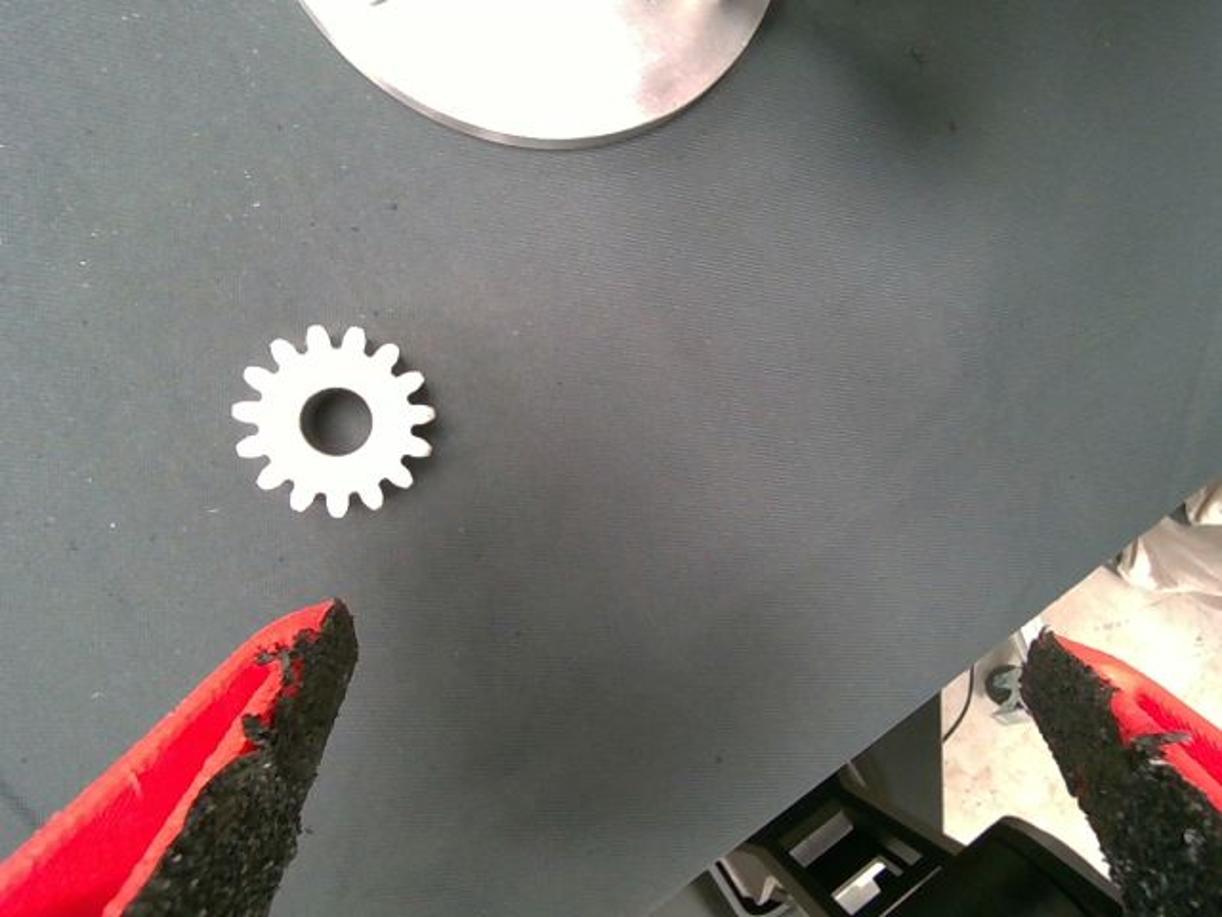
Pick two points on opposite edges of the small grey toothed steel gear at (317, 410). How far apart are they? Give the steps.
Physical size ≈ 3.7 cm
Edges: (246, 369), (402, 461)
Apparent size = √((402 − 246)² + (461 − 369)²) = 181 px
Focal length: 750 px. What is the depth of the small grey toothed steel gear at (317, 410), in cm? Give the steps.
Depth = focal length × physical size / apparent size = 750 × 3.7 / 181 = 15.3 cm
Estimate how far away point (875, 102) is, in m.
0.218
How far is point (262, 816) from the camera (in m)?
0.074
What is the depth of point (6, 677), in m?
0.166
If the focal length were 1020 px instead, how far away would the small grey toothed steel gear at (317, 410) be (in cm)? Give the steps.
Depth = focal length × physical size / apparent size = 1020 × 3.7 / 181 = 20.9 cm
